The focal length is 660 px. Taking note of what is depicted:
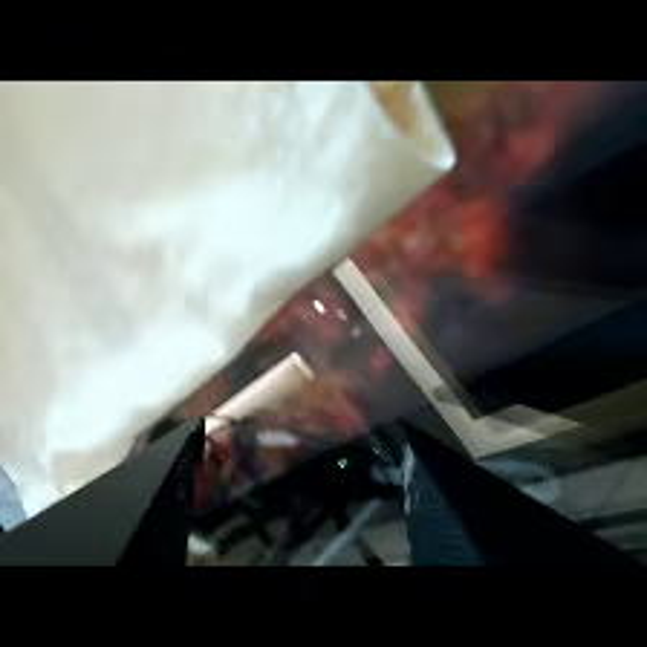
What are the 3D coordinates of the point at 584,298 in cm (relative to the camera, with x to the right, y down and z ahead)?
(7.0, -1.4, 15.3)

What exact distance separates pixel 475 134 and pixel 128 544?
0.12m

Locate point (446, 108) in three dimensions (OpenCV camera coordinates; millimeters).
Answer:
(38, -58, 154)

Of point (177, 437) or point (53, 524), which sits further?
point (177, 437)

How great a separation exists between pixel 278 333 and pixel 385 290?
5.9 cm

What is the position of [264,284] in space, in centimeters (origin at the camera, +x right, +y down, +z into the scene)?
(-0.6, -2.6, 23.3)

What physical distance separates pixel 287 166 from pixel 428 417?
89 millimetres

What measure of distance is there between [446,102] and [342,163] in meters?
0.04

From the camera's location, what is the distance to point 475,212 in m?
0.16

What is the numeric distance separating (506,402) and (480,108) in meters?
0.08

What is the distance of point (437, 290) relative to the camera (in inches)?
7.20

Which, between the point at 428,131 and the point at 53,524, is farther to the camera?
the point at 428,131

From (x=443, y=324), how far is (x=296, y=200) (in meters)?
0.06

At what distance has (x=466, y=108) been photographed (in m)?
0.15

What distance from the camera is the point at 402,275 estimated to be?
0.19m

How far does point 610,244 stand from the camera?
143 millimetres

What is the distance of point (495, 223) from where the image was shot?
0.526ft

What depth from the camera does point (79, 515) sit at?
11.3cm

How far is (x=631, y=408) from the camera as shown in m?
0.16

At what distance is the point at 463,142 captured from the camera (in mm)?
156
